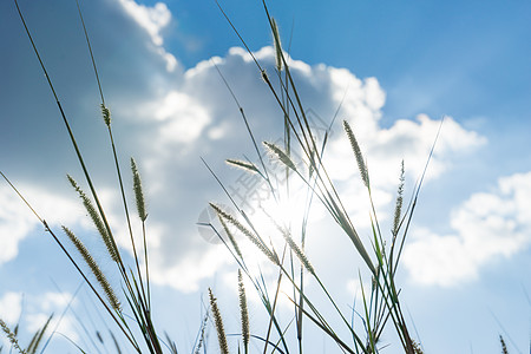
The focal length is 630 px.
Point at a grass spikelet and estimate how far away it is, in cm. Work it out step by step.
Pixel: (96, 221)
Opposite edges: (69, 175), (118, 262)
Size in the image = sqrt((118 - 69)^2 + (262 - 175)^2) = 100 px
Actual size ≈ 11.5 cm
Depth = focal length * actual size / size in the image = 630 * 11.5 / 100 = 72.5 cm
